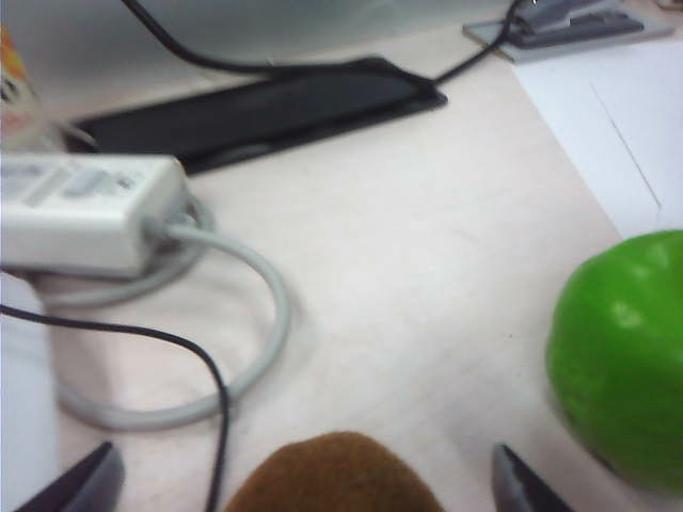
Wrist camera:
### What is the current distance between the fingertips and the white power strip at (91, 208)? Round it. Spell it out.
Sixteen centimetres.

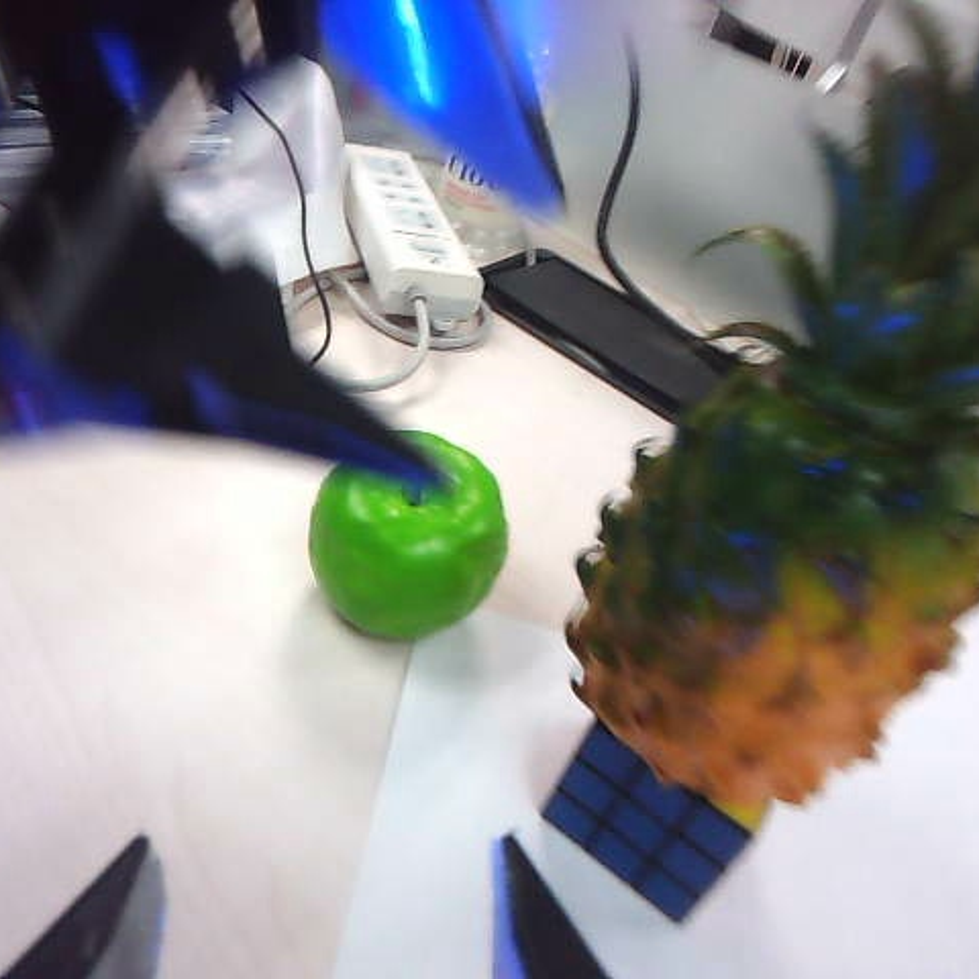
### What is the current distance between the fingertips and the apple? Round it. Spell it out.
Twenty-four centimetres.

